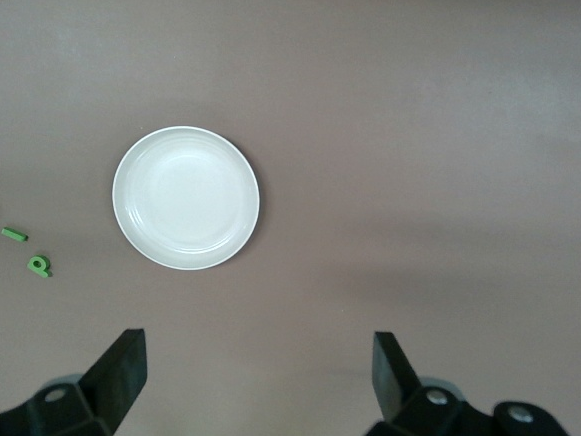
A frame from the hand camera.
Compared with the jaws, the beige plate at pixel 186,198 is off to the left.
By my estimate, the beige plate at pixel 186,198 is 21 in from the camera.
